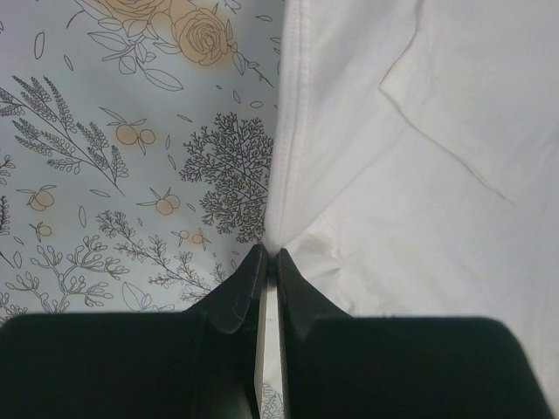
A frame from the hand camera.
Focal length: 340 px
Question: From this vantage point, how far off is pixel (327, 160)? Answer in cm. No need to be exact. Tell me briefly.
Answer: Pixel (327, 160) sits about 22 cm away.

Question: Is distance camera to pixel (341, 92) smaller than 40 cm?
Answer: Yes

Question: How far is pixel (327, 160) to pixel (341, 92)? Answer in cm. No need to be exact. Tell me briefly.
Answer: Roughly 4 cm.

